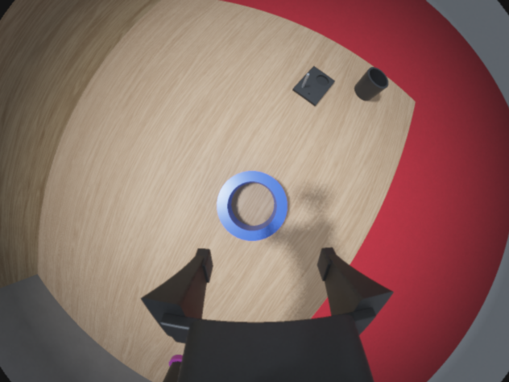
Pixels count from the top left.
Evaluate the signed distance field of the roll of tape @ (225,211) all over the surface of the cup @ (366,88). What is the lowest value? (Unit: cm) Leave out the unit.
26

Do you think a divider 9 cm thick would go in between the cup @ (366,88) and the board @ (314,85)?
nope

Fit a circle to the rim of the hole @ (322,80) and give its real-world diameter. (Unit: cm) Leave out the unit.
3

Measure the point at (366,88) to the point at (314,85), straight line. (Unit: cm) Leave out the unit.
11

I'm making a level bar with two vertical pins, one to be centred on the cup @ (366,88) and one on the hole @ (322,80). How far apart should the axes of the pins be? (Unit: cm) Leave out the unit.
10

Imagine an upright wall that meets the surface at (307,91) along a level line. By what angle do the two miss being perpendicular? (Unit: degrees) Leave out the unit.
2

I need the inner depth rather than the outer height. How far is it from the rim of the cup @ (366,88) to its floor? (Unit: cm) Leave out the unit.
6

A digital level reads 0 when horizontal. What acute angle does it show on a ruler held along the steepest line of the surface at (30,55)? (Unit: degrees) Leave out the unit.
90

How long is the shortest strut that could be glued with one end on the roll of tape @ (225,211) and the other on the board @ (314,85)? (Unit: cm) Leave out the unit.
17

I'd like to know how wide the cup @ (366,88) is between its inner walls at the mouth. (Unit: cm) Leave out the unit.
4

